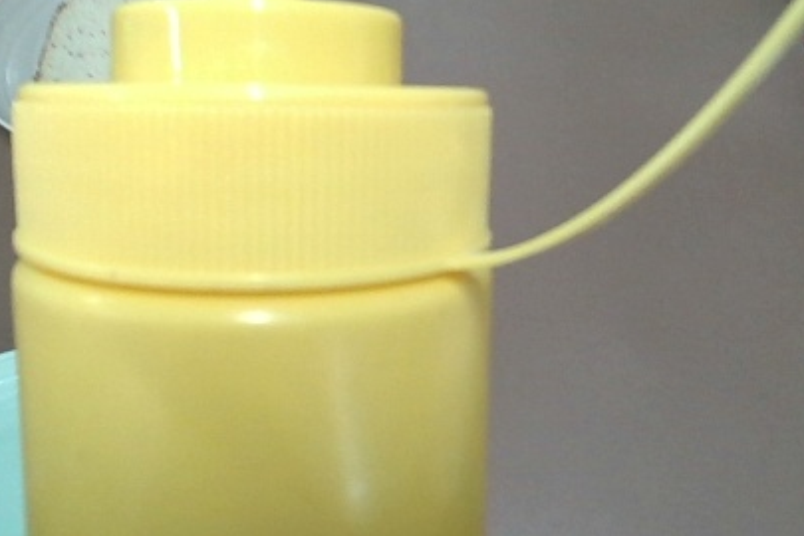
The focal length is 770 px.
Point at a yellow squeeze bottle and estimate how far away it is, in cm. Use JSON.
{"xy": [253, 348], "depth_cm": 7.8}
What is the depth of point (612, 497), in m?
0.36
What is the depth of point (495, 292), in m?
0.42
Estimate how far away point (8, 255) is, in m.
0.46
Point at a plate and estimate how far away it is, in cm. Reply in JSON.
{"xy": [10, 32], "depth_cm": 53.3}
